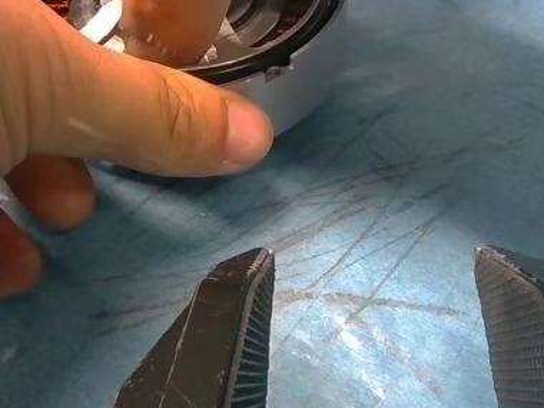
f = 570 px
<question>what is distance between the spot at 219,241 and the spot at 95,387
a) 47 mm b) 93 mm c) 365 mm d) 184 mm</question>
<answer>a)</answer>
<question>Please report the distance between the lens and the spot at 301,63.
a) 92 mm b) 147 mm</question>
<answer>b)</answer>
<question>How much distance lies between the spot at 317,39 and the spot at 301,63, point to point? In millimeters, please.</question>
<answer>8 mm</answer>
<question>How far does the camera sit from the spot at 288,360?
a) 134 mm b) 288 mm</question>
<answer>a)</answer>
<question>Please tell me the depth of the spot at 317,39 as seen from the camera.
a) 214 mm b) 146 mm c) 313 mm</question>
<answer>b)</answer>
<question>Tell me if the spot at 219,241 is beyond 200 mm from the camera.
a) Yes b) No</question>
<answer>b)</answer>
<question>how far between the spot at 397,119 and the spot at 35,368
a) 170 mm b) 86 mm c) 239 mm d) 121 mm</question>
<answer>d)</answer>
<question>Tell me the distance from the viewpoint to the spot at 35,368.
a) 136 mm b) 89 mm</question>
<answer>a)</answer>
